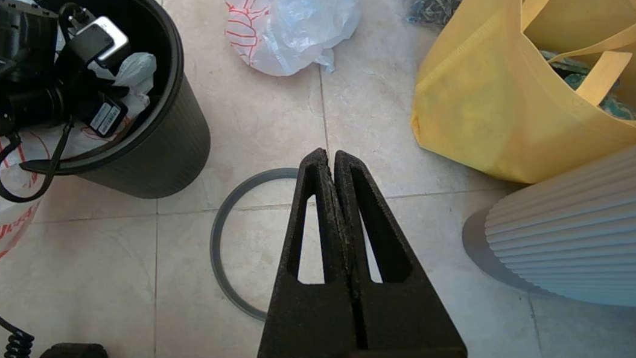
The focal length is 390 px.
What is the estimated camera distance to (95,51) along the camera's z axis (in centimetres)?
36.2

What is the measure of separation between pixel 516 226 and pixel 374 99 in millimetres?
329

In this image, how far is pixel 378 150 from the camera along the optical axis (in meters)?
0.691

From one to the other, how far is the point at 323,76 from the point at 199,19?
0.875 ft

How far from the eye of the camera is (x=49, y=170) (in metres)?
0.395

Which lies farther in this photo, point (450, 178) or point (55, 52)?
point (450, 178)

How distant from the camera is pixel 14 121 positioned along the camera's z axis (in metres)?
0.337

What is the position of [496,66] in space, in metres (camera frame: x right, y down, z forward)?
(0.232, -0.146, 0.512)

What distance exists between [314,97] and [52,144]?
428 mm

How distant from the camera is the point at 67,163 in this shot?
0.403m

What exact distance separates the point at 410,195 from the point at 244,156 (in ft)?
0.973

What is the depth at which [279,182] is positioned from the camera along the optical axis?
2.212 feet

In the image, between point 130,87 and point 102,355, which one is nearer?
point 130,87

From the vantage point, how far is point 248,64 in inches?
26.40

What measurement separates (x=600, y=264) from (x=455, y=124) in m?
0.276

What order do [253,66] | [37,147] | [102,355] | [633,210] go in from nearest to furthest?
[633,210], [37,147], [102,355], [253,66]

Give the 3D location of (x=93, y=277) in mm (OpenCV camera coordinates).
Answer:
(-370, 162, 619)

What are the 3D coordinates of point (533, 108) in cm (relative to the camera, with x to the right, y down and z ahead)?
(24.1, -7.8, 44.1)

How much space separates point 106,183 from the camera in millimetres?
513

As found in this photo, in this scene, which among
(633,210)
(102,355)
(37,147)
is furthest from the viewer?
(102,355)

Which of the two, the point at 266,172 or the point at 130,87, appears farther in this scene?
the point at 266,172

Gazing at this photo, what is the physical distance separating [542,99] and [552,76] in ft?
0.111

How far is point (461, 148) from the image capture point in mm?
606
